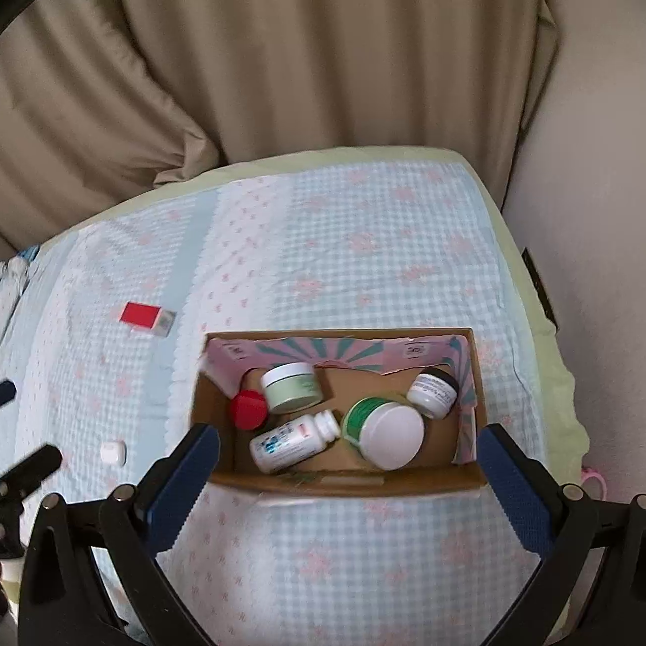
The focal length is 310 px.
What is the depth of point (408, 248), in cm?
50.4
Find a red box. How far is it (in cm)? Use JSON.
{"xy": [143, 316], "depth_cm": 46.3}
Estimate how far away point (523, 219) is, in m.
0.70
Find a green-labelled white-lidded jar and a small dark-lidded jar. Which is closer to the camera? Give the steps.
Green-labelled white-lidded jar: at (385, 432), depth ~ 30.1 cm
Small dark-lidded jar: at (432, 392), depth ~ 34.4 cm
Comparison: 30.1 < 34.4
Closer: green-labelled white-lidded jar
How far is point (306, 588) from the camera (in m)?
0.29
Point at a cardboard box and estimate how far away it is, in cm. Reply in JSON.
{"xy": [345, 484], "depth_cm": 29.1}
